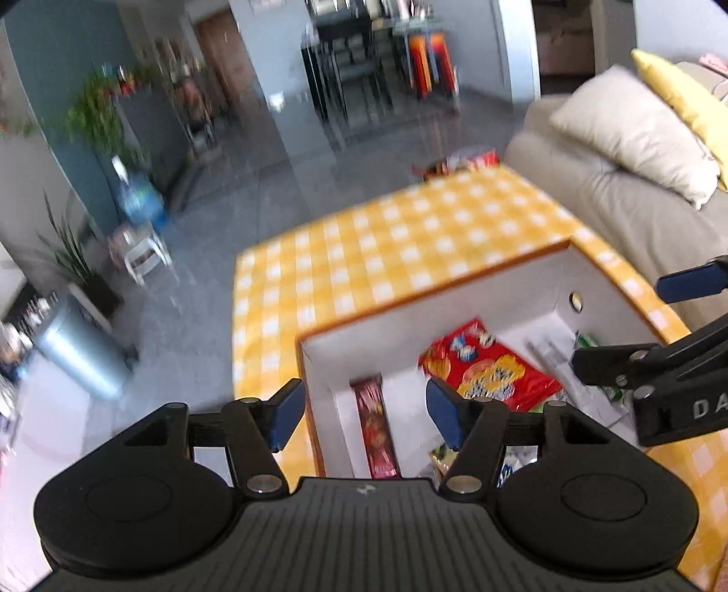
Input: Is the dark red stick-snack box near (376, 427) nearer to the point the photo was taken from than the red snack bag near (491, 368)?
[1] Yes
[2] No
Output: [2]
Input: How far into the scene is the point at (303, 467), counting from the camera?
[1] 65.2 cm
[2] 32.0 cm
[3] 132.9 cm
[4] 15.7 cm
Output: [2]
Input: The point at (539, 321): more than 70 cm from the lens or not?
[1] No
[2] Yes
Output: [1]
Input: I'd like the distance from the camera to the point at (529, 432).
[1] 18.7 cm
[2] 8.6 cm
[3] 40.5 cm
[4] 4.0 cm
Output: [2]
Input: the point at (502, 133) or the point at (162, 166) nearer to camera
[1] the point at (162, 166)
[2] the point at (502, 133)
Output: [2]
Input: From the viewpoint of this shot, is the point at (130, 249) under 58 cm away?
[1] No
[2] Yes
Output: [1]
